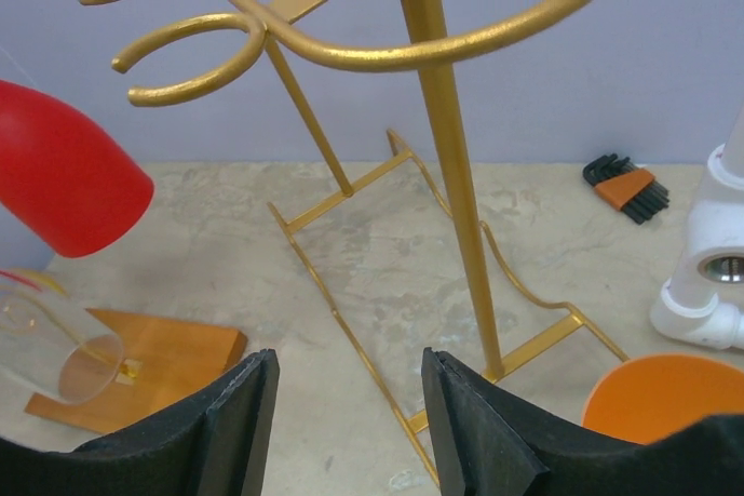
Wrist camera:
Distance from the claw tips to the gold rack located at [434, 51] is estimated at 9.3 centimetres.
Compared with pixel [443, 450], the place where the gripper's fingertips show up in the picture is higher.
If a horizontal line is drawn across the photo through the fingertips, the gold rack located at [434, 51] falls above it.
